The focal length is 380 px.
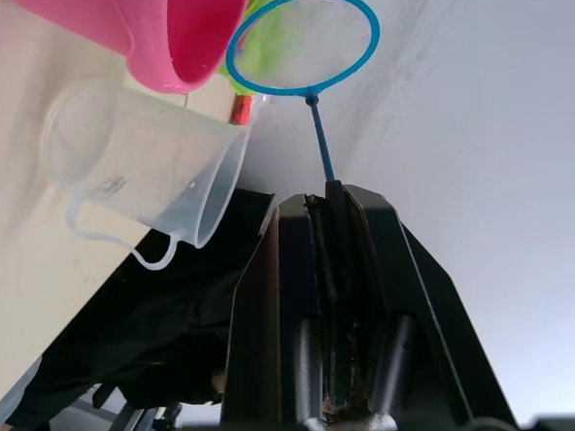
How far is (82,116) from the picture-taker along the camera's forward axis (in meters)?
0.261

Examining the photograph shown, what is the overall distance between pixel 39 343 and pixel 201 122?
0.879 feet

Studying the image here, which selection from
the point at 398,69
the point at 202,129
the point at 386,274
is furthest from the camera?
the point at 398,69

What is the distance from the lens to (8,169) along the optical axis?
9.22 inches

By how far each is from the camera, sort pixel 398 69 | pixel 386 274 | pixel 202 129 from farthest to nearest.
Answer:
pixel 398 69
pixel 202 129
pixel 386 274

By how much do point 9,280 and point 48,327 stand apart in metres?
0.105

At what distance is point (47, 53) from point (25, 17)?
2.8 cm

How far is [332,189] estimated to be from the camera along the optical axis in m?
0.083

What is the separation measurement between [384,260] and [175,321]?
828mm

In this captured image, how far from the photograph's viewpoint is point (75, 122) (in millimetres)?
262

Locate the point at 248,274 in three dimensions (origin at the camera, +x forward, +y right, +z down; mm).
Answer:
(71, -7, 11)

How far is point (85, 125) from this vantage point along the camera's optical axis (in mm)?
262

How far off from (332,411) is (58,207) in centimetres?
29.5

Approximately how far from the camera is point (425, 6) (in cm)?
69.0

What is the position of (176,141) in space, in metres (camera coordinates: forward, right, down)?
(0.256, -0.075, -0.050)

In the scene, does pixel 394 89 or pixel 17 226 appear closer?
pixel 17 226

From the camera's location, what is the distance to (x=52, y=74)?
235 mm

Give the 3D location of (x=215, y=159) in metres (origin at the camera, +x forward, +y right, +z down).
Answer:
(0.252, -0.048, -0.037)

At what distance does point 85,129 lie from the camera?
0.862 ft

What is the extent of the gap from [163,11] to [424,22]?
2.229ft

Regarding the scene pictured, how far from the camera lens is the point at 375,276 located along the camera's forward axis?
0.064 meters

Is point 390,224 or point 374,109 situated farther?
point 374,109

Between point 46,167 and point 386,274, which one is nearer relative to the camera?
point 386,274
